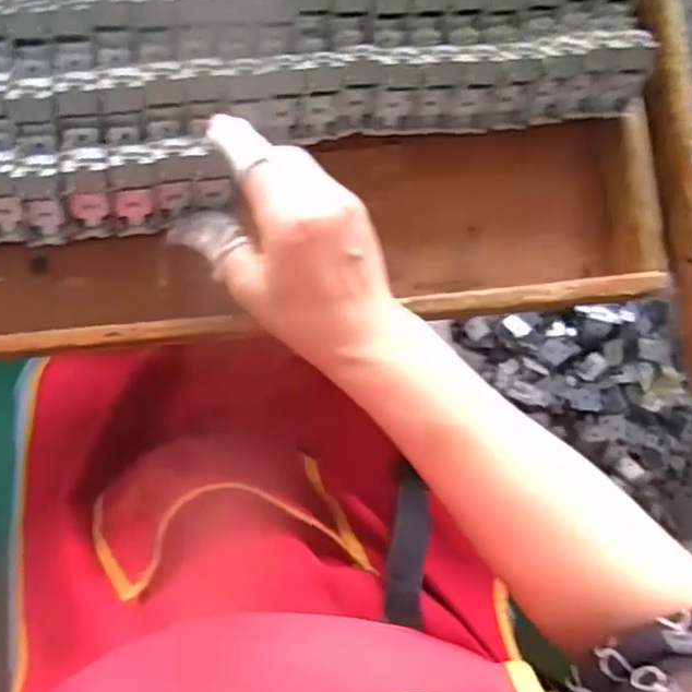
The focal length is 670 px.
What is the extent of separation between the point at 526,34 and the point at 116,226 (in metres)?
0.274

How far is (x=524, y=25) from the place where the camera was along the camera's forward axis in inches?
16.91

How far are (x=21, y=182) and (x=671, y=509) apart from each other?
1003 millimetres

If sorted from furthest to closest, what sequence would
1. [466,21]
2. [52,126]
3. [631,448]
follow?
[631,448]
[466,21]
[52,126]

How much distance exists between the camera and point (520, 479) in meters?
0.367

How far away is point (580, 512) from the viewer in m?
0.361

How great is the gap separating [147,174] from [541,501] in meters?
0.271

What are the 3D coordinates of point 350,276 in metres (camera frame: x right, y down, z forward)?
(-0.001, -0.036, 0.345)

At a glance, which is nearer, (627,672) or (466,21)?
(627,672)

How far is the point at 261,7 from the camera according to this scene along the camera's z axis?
15.26 inches

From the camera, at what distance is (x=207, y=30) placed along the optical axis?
0.389 m

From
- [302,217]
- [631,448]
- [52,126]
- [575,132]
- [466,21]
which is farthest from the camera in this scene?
[631,448]

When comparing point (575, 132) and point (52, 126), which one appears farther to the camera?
point (575, 132)

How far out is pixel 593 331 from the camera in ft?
3.246

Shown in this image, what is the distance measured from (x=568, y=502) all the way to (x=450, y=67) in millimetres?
257

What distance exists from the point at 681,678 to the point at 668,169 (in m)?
0.319

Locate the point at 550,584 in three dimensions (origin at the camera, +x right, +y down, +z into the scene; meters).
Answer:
(0.097, 0.119, 0.359)

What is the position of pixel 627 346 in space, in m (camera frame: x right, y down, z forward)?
(0.365, 0.000, 0.988)

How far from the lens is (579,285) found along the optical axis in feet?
1.483

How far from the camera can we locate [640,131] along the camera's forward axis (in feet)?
1.544

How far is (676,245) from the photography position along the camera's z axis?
0.486m

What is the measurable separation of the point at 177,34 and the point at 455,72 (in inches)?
6.66

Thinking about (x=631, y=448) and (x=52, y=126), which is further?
(x=631, y=448)
